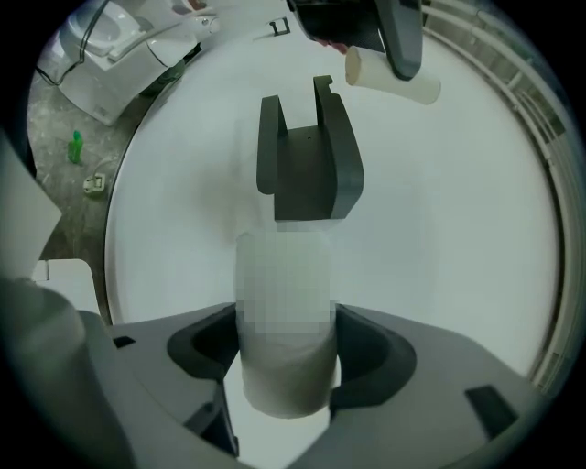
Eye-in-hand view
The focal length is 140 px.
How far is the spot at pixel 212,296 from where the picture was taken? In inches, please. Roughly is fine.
8
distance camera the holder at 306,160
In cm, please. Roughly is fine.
19
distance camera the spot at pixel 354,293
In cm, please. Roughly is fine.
17
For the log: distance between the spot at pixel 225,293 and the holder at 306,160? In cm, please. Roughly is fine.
25
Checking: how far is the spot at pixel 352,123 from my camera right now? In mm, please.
199
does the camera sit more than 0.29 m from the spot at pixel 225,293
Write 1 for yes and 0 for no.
0
